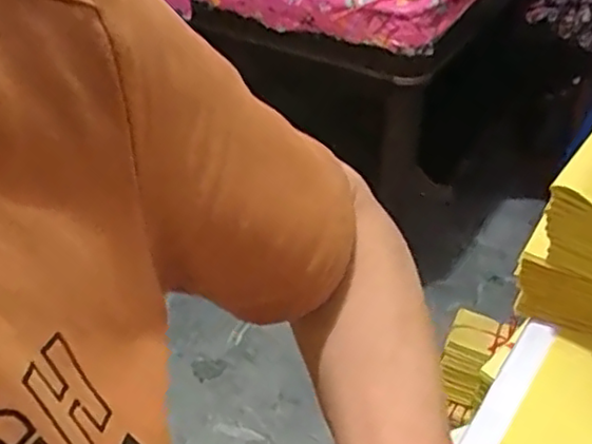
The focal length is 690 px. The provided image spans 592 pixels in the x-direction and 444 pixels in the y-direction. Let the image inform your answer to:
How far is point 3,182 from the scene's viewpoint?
0.177m

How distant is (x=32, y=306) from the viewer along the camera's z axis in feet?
0.585

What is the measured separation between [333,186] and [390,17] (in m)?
0.999

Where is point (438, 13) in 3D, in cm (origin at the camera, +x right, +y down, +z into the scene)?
(25.3, -37.1, 125.8)

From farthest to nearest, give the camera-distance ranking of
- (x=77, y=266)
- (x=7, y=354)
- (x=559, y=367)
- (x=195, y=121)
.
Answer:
(x=559, y=367) > (x=195, y=121) > (x=77, y=266) > (x=7, y=354)

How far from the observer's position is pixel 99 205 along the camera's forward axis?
0.203 meters

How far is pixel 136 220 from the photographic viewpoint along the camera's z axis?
8.64 inches

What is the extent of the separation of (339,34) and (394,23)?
0.117 m

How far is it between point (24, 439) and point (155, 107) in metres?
0.105

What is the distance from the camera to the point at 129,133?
20.8 cm

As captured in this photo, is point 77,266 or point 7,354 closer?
point 7,354

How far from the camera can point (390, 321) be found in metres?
0.321

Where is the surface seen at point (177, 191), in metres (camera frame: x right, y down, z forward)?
(-0.041, -0.010, 0.236)

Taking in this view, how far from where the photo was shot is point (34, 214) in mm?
183

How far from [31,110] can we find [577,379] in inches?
18.18

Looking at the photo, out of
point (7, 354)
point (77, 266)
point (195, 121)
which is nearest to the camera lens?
point (7, 354)

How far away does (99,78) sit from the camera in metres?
0.195

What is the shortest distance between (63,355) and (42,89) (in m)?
0.072

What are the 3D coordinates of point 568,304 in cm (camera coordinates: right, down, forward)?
(21.7, 6.6, 55.5)

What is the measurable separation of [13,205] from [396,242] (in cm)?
21.3

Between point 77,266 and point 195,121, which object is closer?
point 77,266

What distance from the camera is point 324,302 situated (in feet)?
0.999
